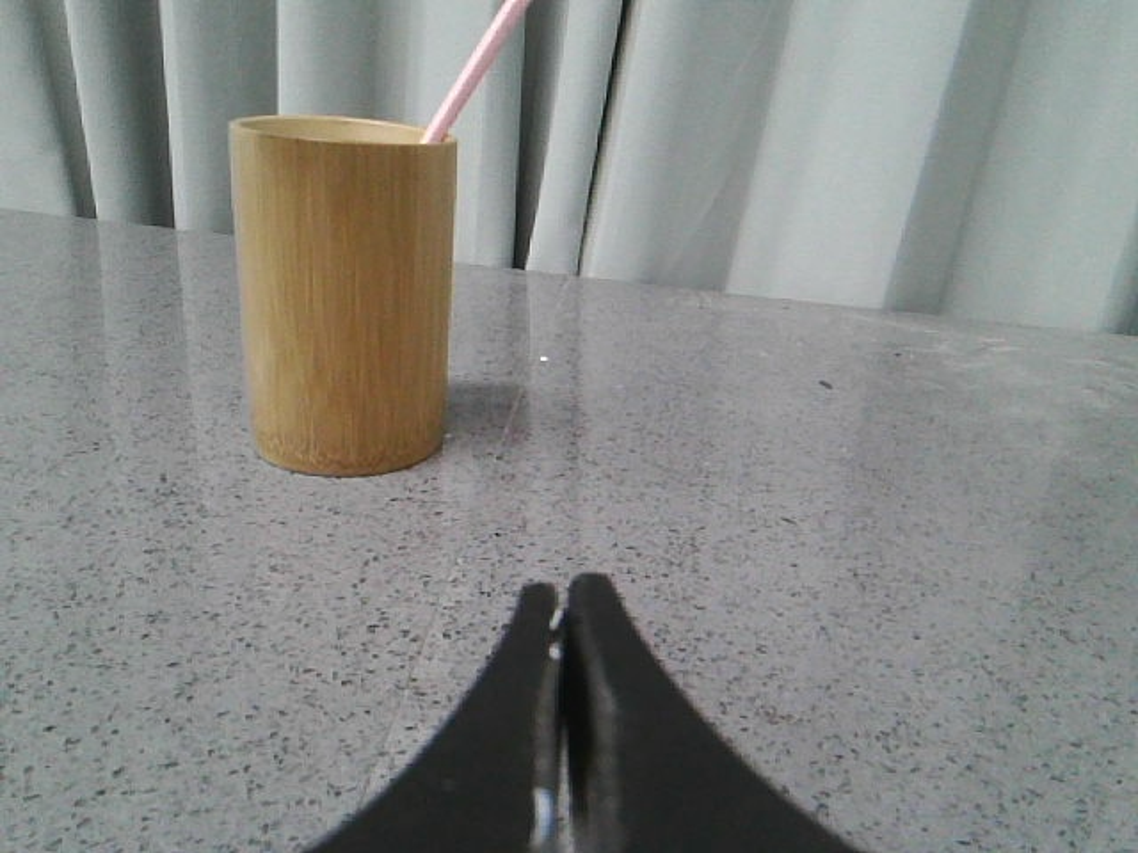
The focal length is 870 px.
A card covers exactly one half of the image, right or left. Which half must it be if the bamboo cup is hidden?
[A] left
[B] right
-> [A]
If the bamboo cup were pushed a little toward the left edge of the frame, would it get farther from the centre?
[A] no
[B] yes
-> [B]
